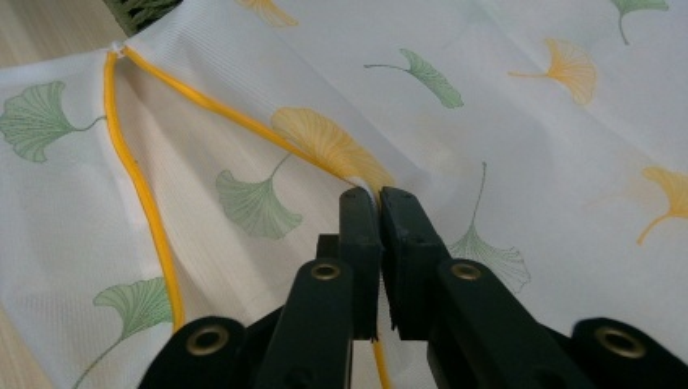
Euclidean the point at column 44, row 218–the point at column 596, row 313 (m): 0.298
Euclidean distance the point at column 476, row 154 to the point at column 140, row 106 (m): 0.210
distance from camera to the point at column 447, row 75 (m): 0.237
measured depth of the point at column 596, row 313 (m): 0.184
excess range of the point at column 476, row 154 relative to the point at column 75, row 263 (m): 0.038
